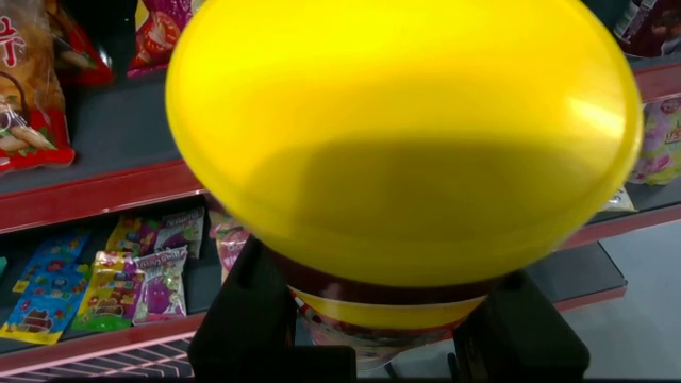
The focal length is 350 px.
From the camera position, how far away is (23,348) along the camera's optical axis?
2.171ft

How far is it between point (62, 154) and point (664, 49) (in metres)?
0.647

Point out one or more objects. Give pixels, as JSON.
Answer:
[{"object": "yellow lid", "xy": [403, 128]}]

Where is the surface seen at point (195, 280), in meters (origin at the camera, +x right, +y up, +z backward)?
(-0.308, -0.163, -0.707)

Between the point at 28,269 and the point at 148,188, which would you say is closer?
the point at 148,188

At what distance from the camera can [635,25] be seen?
367 millimetres

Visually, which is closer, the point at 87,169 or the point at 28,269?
the point at 87,169

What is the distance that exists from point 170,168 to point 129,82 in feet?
0.606

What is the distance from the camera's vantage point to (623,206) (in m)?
0.730

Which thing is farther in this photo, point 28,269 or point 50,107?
point 28,269

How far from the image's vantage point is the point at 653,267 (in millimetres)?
1196

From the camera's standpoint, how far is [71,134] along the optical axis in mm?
383

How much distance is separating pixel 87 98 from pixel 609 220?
951 mm

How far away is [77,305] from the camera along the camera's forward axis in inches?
28.60

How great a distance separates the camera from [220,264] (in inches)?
28.41

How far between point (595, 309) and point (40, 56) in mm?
1465

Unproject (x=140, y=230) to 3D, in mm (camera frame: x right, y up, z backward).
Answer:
(-471, -66, -788)

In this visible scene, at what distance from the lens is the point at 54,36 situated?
0.408 m
